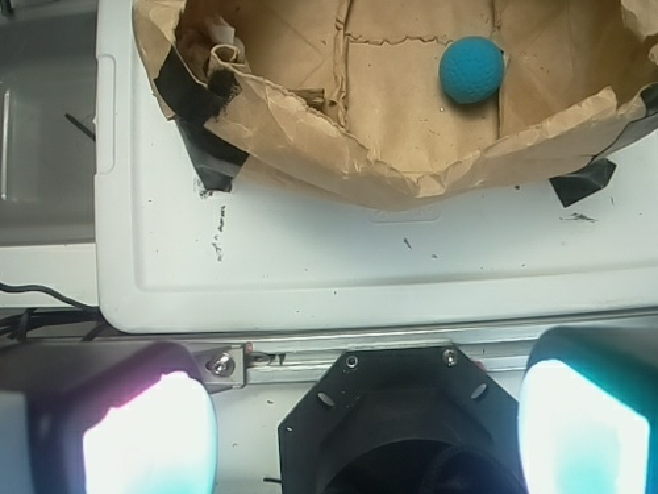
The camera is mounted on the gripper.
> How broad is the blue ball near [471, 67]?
About 3.9cm
